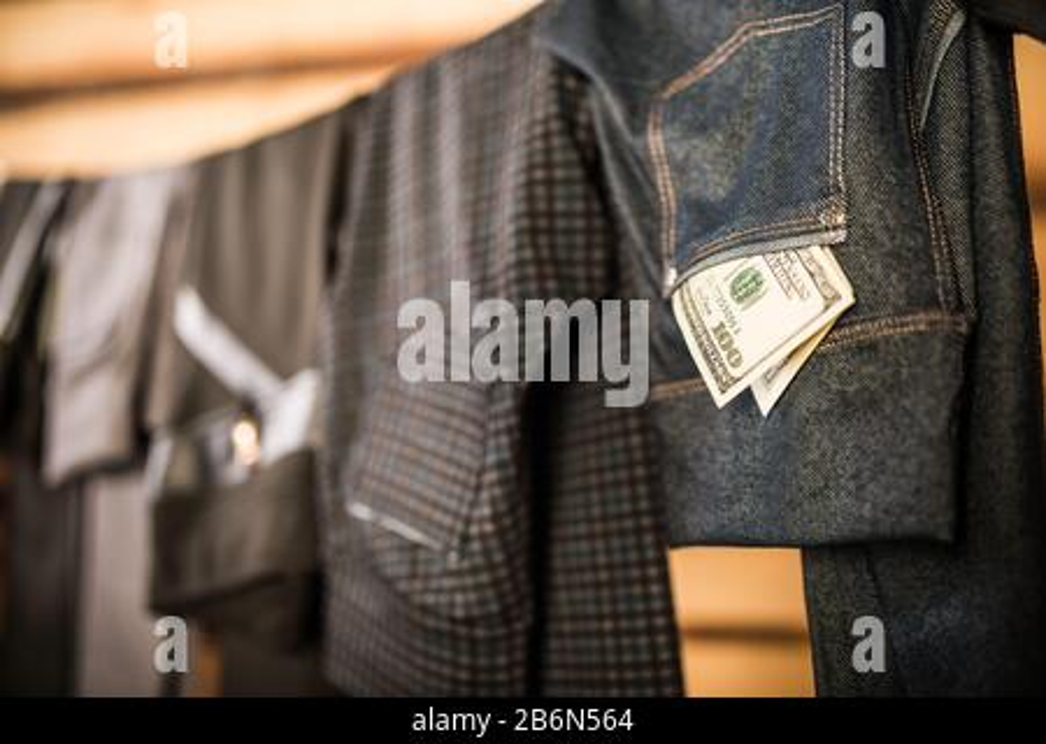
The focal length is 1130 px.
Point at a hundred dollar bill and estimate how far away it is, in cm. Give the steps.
Location: (754, 315)
Endpoints: (691, 354), (828, 268)
Size in pixels = √((828 - 691)² + (354 - 268)²) = 162 px
True size ≈ 8.4 cm
Distance from the camera = focal length · true size / size in pixels = 1130 · 8.4 / 162 = 58.6 cm
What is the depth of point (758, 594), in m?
0.891
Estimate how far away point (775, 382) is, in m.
0.592
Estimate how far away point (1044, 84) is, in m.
0.748
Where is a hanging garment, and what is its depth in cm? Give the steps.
Location: (475, 459)
Endpoints: (461, 49), (503, 691)
Size in pixels = √((503 - 461)² + (691 - 49)²) = 643 px
True size ≈ 40.8 cm
Distance from the camera = focal length · true size / size in pixels = 1130 · 40.8 / 643 = 71.7 cm
